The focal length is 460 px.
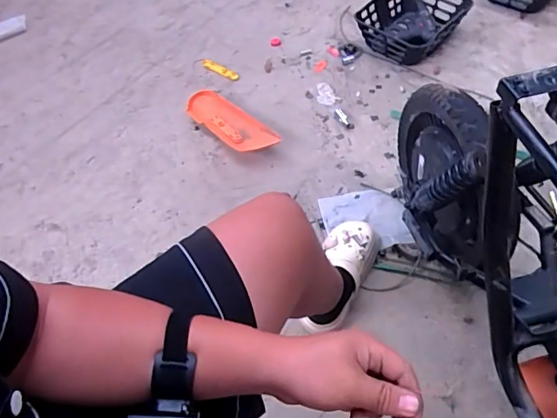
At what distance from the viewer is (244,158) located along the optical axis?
52.38 inches

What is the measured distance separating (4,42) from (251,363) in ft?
5.963

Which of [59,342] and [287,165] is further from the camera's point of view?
[287,165]

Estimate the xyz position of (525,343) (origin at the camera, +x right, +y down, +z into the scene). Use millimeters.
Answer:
(362, 195, 693)

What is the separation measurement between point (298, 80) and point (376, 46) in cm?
29.6

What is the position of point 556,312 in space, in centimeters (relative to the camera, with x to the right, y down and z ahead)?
(42.9, 15.8, 72.5)

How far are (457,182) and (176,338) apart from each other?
469 millimetres

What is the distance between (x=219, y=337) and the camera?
1.401 feet

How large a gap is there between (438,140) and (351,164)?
1.396ft

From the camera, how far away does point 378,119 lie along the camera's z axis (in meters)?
1.393

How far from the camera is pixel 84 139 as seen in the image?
1403mm

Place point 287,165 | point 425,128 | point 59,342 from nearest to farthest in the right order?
point 59,342 < point 425,128 < point 287,165

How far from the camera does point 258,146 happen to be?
1308 millimetres

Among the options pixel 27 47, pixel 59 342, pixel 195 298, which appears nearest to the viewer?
pixel 59 342

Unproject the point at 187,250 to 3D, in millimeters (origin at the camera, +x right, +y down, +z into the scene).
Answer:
(-110, 49, 566)

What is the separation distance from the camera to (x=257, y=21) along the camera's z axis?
66.45 inches

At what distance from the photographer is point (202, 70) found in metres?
1.545

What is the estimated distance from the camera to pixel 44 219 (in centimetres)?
126.0

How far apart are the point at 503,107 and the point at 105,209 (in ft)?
3.482

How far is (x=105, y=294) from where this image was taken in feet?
1.471

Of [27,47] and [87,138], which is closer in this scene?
[87,138]

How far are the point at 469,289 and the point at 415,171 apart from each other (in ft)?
1.004

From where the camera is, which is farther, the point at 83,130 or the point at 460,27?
the point at 460,27
